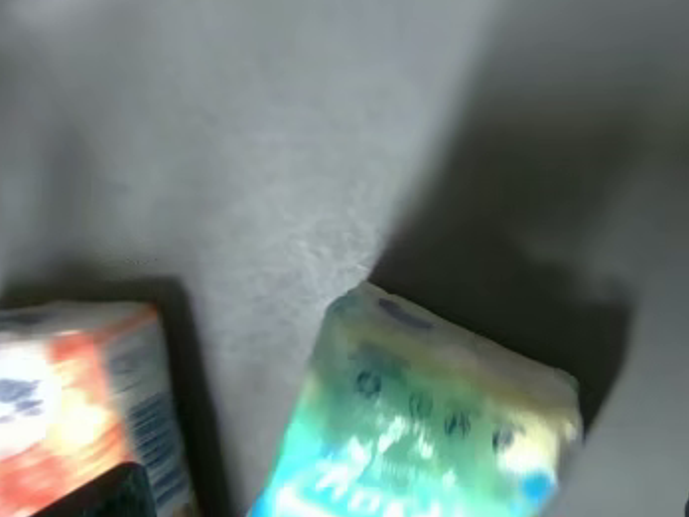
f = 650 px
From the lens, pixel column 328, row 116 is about 0.137 m away.
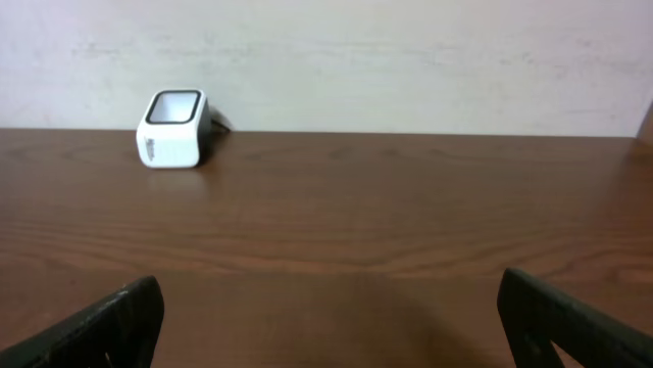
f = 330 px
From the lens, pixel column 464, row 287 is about 0.308 m away.
